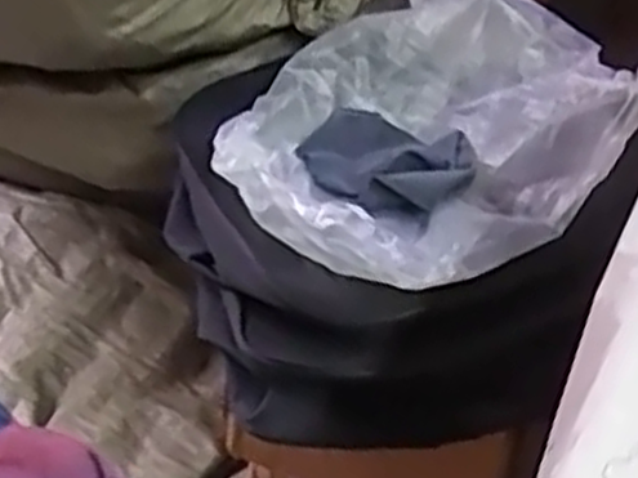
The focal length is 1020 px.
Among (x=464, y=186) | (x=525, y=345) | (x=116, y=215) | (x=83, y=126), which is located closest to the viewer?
(x=525, y=345)

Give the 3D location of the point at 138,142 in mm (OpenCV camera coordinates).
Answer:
(-224, -121, 1310)

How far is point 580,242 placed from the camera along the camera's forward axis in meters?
0.909

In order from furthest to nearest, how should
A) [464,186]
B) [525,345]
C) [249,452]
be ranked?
[249,452] > [464,186] > [525,345]

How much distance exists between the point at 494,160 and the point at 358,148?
0.135m

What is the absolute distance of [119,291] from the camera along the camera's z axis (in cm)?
146.9

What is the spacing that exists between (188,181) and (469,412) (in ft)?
1.209

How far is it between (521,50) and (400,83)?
0.138 m

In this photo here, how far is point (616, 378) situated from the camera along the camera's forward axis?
47.2 centimetres

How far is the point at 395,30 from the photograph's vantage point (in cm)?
108.1

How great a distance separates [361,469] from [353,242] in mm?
334

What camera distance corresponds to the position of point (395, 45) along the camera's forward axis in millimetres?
1081

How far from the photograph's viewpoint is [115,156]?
1333 mm

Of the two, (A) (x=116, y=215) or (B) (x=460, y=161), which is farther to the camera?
(A) (x=116, y=215)

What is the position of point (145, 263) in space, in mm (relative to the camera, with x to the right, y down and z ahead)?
(-246, 35, 1489)

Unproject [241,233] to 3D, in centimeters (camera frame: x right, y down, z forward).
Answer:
(-7.1, -0.5, 96.7)

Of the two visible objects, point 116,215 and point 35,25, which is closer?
point 35,25

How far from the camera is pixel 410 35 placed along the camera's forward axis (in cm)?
108.1

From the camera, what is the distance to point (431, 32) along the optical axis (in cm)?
108.0

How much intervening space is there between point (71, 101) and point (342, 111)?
16.19 inches

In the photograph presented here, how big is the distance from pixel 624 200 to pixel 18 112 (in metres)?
0.798

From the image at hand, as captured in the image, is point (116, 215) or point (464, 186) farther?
point (116, 215)

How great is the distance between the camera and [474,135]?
104.3 centimetres
